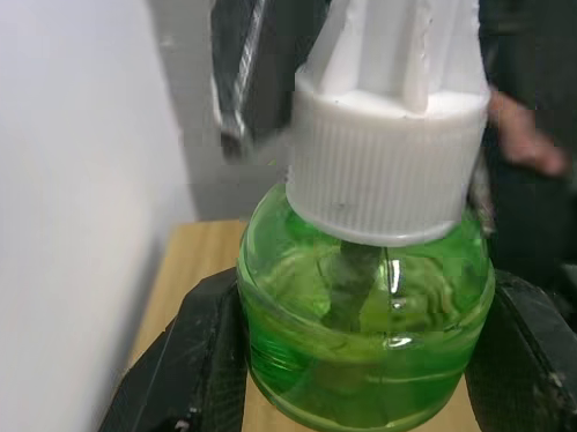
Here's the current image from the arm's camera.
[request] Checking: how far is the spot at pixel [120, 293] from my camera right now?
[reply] 40.5cm.
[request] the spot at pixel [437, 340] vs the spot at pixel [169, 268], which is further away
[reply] The spot at pixel [169, 268].
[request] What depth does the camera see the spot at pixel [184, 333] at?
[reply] 6.7cm.
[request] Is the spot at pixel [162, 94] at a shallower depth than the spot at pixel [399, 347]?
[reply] No.
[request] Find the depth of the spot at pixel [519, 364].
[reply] 6.2cm.
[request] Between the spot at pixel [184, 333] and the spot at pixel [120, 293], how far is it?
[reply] 36.6cm.
